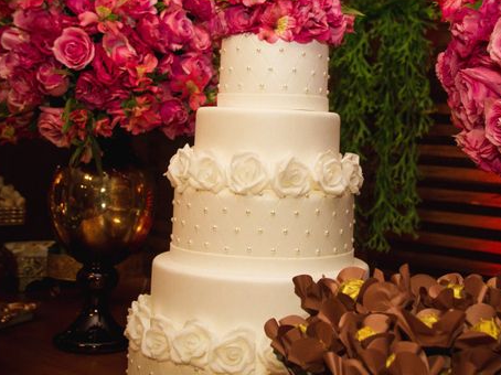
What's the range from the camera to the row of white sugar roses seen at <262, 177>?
approx. 1.67 meters
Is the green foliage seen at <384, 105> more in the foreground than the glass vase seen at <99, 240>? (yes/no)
no
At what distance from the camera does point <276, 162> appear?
approx. 1.69 meters
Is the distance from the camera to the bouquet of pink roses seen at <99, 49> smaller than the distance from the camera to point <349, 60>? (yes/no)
yes
